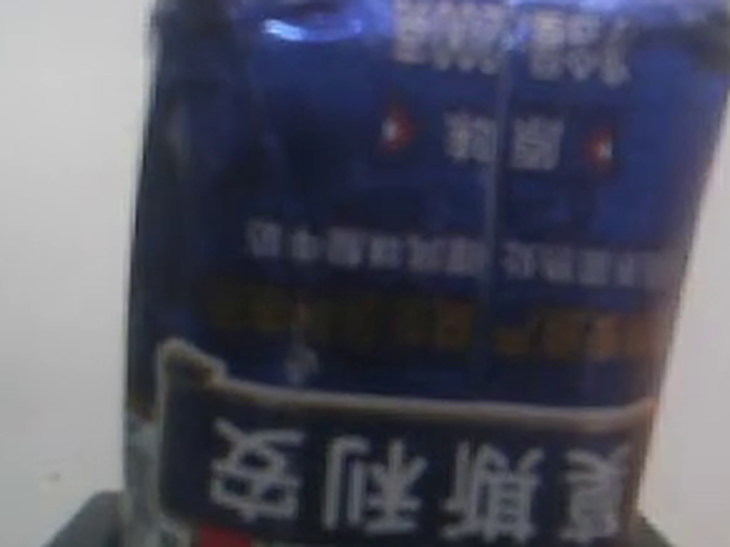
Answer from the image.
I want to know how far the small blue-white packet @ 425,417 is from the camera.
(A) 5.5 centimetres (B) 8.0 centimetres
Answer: (B)
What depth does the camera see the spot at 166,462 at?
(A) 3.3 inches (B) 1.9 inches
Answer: (A)
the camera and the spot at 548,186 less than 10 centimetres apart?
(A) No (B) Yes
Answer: (B)
